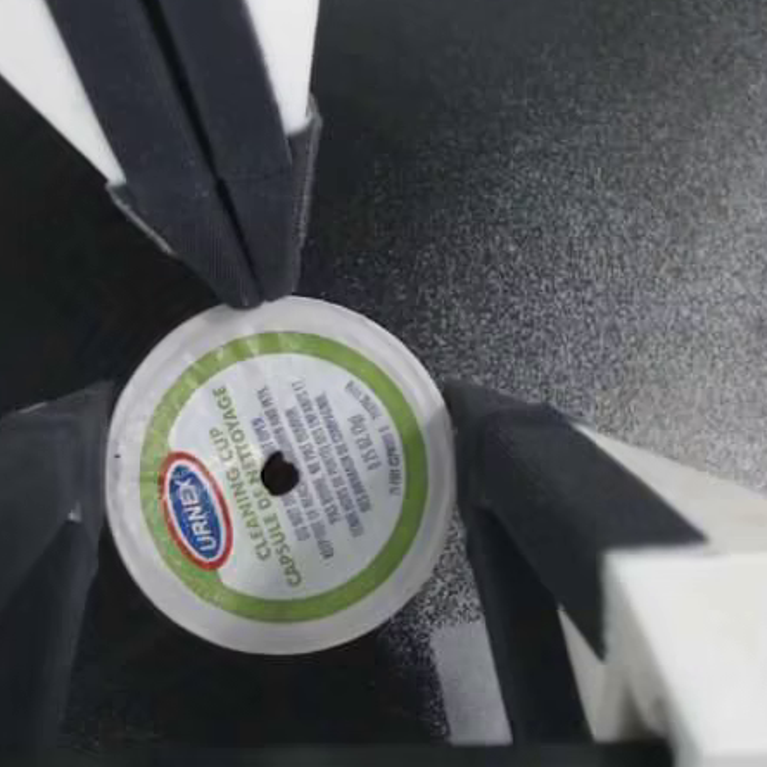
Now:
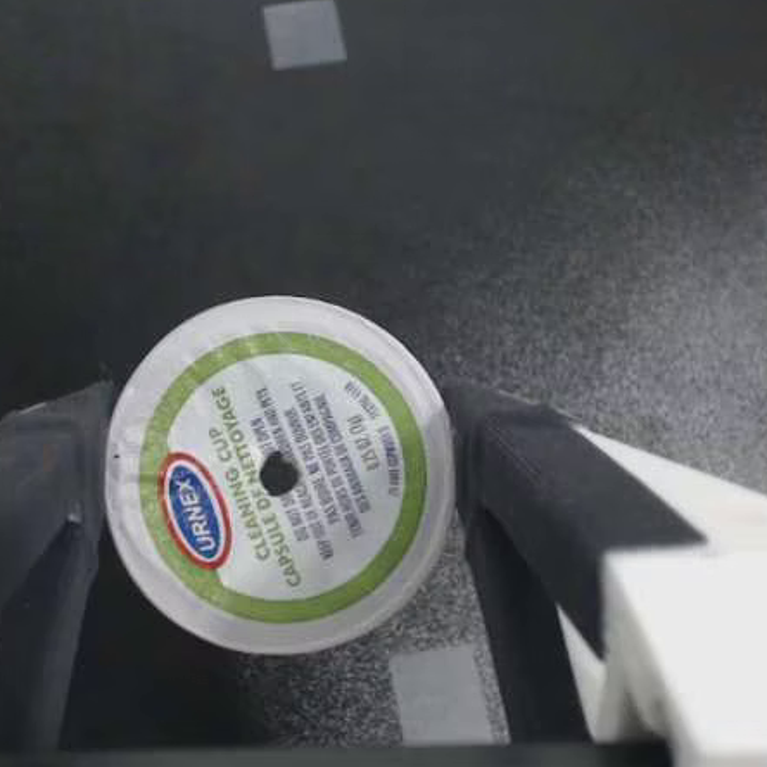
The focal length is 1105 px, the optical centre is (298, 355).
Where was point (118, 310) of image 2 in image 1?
[75, 199]
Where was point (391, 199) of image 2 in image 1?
[423, 46]
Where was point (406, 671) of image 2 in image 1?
[449, 647]
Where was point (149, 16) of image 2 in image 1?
out of view
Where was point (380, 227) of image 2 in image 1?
[410, 82]
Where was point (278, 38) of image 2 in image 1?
out of view
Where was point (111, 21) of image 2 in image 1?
out of view
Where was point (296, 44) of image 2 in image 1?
out of view
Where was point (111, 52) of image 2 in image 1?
out of view
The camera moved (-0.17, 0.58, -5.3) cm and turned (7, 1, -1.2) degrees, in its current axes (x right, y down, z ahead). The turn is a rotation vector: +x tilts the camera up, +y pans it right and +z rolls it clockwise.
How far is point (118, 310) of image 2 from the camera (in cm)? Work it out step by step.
Match in image 1: (75, 199)
Lens distortion: small
Corrected for the turn = (75, 199) rotated by (-7, -1, 1.2) degrees = (59, 330)
Parallax in x = 59 − 118 = -59 px
Pixels from centre = 59 − 298 = -239 px
Depth = (focal length × move right − pixels from centre × move ahead) ÷ parallax = (1105 × (-0.17) − (-239) × (-5.3)) ÷ (-59) = (-187.85 − 1266.7) ÷ (-59) = -1454.55 ÷ (-59) = 24.7 cm
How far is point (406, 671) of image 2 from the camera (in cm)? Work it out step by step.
Match in image 1: (449, 647)
Lens distortion: small
Corrected for the turn = (449, 647) rotated by (-7, -1, 1.2) degrees = (427, 799)
Parallax in y = 799 − 671 = 128 px
Pixels from centre = 799 − 355 = 444 px
Depth = (focal length × move down − pixels from centre × move ahead) ÷ parallax = (1105 × 0.58 − 444 × (-5.3)) ÷ 128 = (640.9 − (-2353.2)) ÷ 128 = 2994.1 ÷ 128 = 23.4 cm
